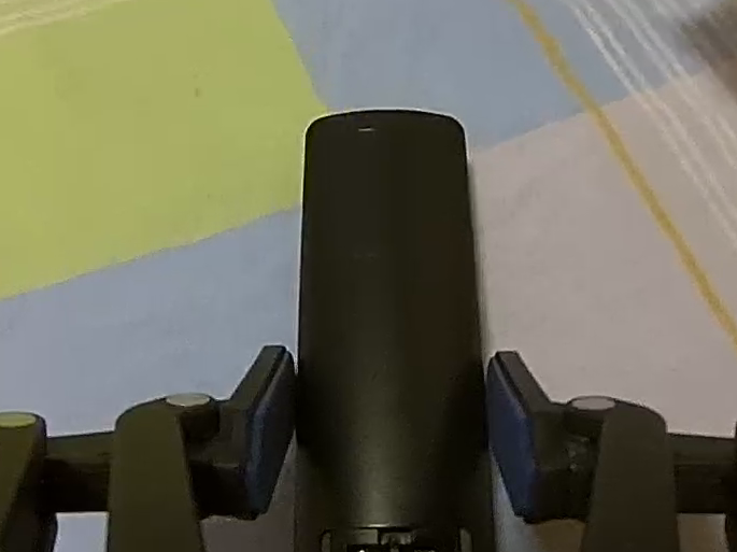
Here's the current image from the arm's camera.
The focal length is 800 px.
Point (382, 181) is 4 cm above the table.
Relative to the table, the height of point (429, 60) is 0 cm.
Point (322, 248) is 3 cm above the table.
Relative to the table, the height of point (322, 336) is 3 cm.
